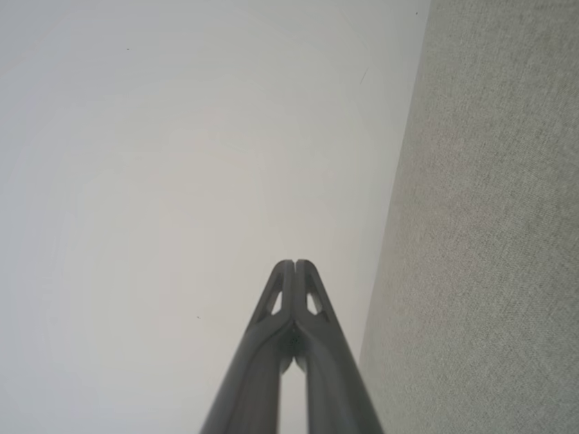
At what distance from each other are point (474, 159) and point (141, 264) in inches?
22.70

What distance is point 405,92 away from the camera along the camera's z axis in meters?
0.55

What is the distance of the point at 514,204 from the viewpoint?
16.9 cm

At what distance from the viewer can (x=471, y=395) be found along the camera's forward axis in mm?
196

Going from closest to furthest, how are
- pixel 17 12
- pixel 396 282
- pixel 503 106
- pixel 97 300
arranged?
1. pixel 503 106
2. pixel 396 282
3. pixel 17 12
4. pixel 97 300

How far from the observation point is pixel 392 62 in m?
0.54

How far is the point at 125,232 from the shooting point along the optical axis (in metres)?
0.60

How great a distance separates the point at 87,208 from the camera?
0.57 m

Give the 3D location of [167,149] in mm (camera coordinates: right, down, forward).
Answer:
(-206, -114, 581)

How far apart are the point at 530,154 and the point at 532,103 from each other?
24 millimetres

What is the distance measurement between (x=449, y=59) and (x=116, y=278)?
62.0 cm

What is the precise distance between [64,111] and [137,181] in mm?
144

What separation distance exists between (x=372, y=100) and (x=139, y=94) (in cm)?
37.0

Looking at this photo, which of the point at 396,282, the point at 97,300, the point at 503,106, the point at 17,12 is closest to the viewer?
the point at 503,106

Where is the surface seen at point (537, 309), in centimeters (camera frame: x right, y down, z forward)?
(11.5, 4.3, 15.2)

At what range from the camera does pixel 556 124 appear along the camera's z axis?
0.481ft

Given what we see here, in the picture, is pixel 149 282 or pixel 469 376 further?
pixel 149 282

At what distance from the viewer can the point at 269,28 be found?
20.28 inches

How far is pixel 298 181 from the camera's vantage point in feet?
2.02

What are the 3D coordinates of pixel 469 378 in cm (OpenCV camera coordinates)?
(10.9, 9.8, 19.8)

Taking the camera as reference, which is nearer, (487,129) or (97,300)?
(487,129)

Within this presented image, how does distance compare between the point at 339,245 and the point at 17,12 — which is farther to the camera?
the point at 339,245
